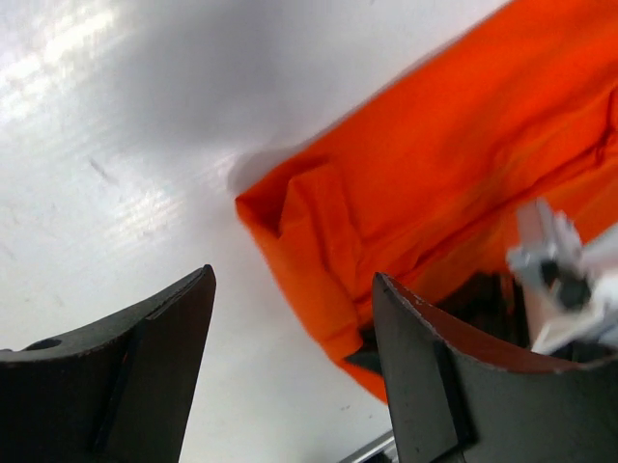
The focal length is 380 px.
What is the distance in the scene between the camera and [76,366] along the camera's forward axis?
6.2 cm

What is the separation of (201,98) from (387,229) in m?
0.147

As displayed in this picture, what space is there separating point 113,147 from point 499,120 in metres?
0.230

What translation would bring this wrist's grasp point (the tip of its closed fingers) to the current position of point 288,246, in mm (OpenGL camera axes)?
(-5, 11, -68)

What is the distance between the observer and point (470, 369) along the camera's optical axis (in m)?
0.061

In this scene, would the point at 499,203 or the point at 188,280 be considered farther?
the point at 499,203

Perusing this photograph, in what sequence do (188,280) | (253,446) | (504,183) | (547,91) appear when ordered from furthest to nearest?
1. (253,446)
2. (504,183)
3. (547,91)
4. (188,280)

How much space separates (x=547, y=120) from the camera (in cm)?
25.5

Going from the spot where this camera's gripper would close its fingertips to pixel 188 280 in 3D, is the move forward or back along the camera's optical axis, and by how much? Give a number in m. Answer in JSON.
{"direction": "back", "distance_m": 0.021}

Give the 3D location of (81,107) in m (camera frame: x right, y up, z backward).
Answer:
(-0.103, 0.058, -0.171)

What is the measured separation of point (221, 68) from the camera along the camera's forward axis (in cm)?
18.2

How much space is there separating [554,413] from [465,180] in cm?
23.7

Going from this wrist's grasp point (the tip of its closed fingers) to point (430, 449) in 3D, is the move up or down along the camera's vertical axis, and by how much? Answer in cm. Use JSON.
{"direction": "down", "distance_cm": 2.8}

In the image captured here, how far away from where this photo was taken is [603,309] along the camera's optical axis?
0.633 ft

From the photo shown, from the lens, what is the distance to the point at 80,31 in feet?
0.517

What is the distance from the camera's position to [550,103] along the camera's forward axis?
9.83 inches

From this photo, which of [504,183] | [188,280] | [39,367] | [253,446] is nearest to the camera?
[39,367]

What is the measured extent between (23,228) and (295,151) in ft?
0.479

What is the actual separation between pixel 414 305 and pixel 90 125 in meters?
0.166

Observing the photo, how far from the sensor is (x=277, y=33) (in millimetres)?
183

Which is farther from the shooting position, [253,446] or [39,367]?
[253,446]

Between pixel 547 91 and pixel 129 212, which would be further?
pixel 547 91

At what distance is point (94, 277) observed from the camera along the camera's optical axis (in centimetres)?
21.4

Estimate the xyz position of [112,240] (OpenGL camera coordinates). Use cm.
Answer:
(-10.7, -0.4, -20.7)

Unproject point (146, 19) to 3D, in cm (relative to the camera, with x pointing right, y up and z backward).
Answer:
(-7.0, 9.4, -16.3)

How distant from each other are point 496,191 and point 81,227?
0.885 ft

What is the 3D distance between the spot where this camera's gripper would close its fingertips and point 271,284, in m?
0.112
